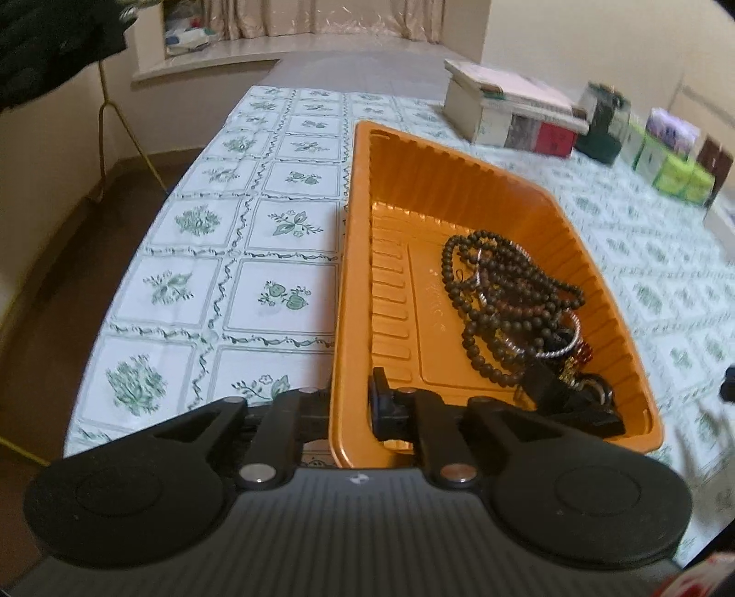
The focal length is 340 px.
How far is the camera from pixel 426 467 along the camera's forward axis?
0.206ft

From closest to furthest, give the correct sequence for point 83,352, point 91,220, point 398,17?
point 83,352 < point 91,220 < point 398,17

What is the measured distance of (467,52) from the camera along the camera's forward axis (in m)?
1.164

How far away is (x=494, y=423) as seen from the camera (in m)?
0.077

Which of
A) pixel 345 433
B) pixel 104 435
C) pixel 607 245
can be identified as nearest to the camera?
pixel 345 433

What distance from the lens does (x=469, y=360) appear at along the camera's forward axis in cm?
20.9

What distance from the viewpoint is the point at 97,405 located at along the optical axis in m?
0.165

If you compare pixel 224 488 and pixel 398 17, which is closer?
pixel 224 488

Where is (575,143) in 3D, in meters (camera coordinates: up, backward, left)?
(0.292, -0.534, -0.430)

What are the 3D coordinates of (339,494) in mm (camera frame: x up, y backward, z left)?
(-37, -54, 4)

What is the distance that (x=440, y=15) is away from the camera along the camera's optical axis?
4.504 feet

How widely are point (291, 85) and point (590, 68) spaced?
1.369 meters

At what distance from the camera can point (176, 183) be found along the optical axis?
1215 mm

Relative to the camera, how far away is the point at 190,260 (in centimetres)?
26.0

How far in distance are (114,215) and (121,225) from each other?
97 mm

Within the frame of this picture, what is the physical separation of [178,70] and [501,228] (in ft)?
4.508

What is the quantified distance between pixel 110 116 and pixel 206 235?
1300mm

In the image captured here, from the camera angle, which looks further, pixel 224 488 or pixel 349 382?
pixel 349 382

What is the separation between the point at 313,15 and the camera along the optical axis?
4.614 ft

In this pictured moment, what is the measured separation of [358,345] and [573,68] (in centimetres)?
163.9

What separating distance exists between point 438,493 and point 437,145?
270 millimetres

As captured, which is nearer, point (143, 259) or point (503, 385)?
point (503, 385)

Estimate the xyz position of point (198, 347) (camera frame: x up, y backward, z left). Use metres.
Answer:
(-0.038, -0.209, 0.107)
